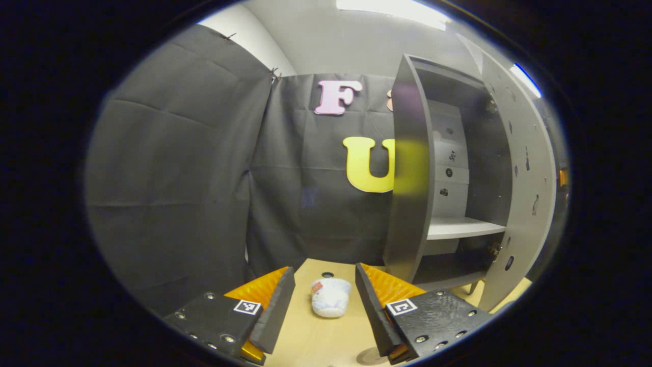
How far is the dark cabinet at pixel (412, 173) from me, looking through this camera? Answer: about 428 millimetres
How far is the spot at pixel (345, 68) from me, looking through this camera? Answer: about 2023 millimetres
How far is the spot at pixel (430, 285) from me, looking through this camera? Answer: about 331 millimetres
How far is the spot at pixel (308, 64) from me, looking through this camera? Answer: about 2054 millimetres
